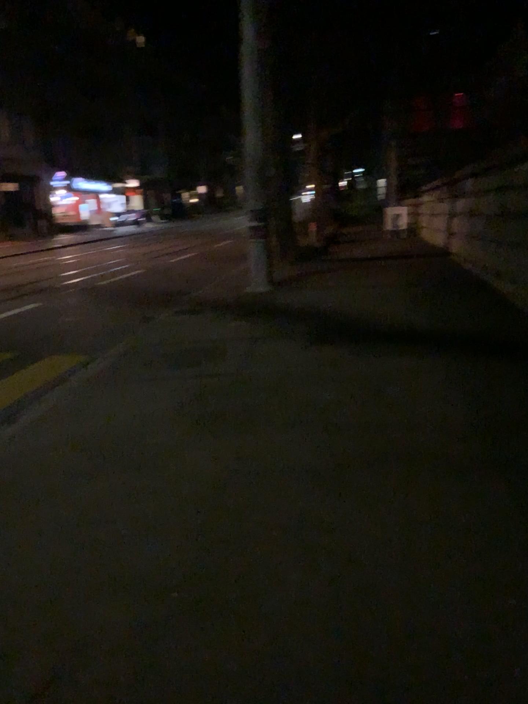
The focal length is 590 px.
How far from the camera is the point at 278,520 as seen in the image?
121 inches

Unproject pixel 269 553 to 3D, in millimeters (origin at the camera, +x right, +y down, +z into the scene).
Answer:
(32, 987, 2770)

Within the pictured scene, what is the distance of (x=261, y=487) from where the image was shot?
3.45 m

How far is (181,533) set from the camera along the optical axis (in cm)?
301

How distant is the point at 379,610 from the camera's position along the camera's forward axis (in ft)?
7.57

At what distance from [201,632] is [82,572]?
2.54ft

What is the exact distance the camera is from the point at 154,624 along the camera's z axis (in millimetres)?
2322

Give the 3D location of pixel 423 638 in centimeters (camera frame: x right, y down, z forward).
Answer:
(59, 108, 215)

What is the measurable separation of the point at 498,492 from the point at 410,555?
822mm

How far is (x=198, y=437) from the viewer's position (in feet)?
14.1

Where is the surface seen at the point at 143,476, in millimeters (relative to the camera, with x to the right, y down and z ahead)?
(-768, 842, 3748)

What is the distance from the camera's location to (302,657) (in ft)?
6.86

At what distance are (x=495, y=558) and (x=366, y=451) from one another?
129cm

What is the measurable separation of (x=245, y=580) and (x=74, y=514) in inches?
49.0

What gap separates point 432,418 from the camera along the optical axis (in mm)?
4309

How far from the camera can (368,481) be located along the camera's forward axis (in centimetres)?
340
